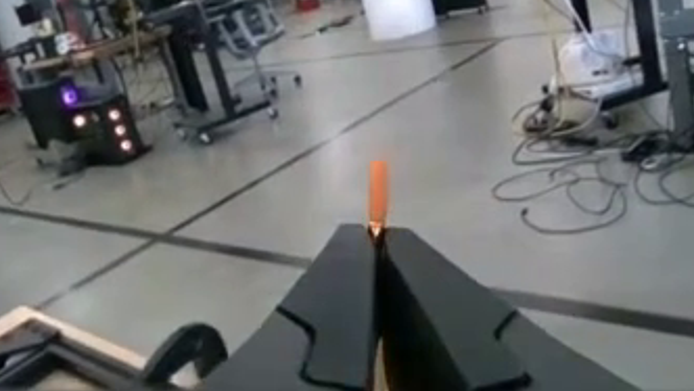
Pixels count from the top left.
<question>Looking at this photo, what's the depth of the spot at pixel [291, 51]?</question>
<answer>636 centimeters.</answer>
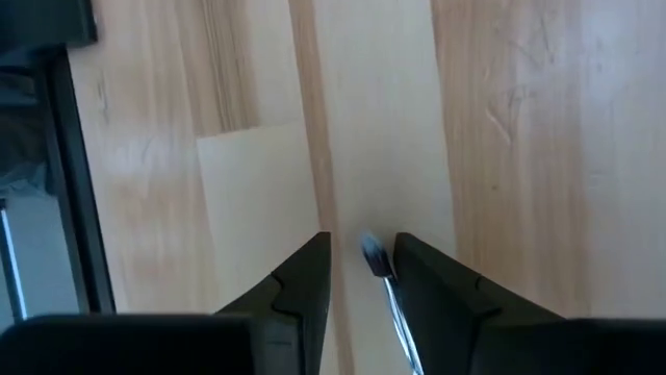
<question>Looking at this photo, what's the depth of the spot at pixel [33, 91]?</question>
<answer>12 centimeters.</answer>
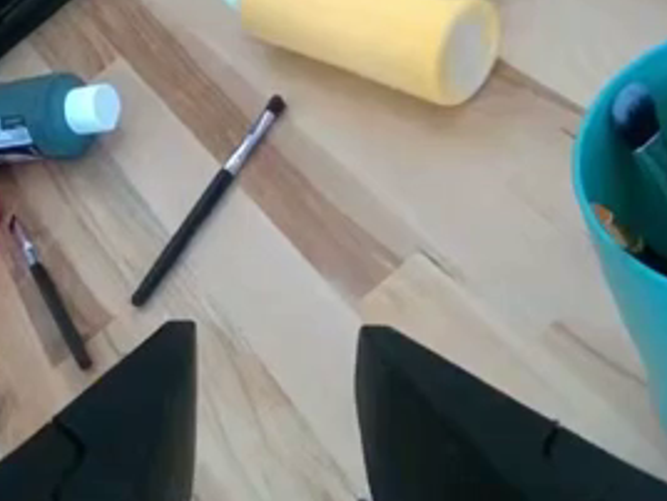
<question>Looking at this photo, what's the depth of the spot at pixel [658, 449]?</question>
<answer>28 centimeters.</answer>
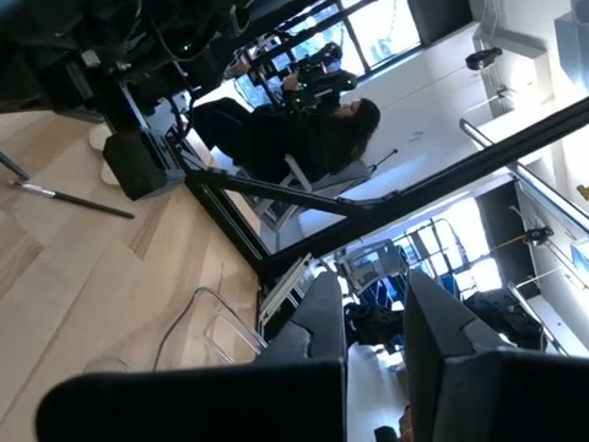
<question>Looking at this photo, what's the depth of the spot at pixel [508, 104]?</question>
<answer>435 centimeters.</answer>
